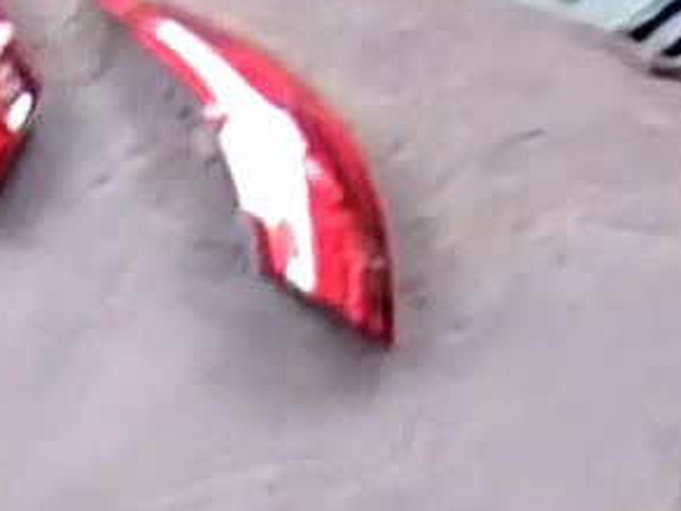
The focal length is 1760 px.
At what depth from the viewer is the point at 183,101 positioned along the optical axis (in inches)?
62.94

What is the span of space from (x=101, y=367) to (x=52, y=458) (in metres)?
0.088

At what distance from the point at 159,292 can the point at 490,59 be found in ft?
1.248

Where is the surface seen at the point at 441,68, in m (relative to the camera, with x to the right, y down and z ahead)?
(0.095, -0.176, 1.652)

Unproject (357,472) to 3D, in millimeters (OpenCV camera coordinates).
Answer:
(15, 180, 1473)

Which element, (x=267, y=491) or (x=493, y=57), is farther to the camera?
(x=493, y=57)

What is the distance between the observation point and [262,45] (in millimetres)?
1678

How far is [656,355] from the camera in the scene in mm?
1510

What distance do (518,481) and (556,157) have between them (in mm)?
316

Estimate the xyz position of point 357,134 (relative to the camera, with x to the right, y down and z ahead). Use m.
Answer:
(0.016, -0.112, 1.631)

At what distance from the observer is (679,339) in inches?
59.75

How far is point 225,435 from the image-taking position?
4.900 ft

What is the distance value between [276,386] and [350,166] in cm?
22.8

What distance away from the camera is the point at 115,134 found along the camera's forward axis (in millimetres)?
1622

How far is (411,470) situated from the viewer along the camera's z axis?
4.828ft

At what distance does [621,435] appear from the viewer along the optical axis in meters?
1.475

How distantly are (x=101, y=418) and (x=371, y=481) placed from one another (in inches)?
9.49

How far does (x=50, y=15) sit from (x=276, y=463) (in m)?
0.502

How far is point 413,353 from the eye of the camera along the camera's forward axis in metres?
1.522

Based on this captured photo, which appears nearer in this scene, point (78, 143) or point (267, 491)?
point (267, 491)
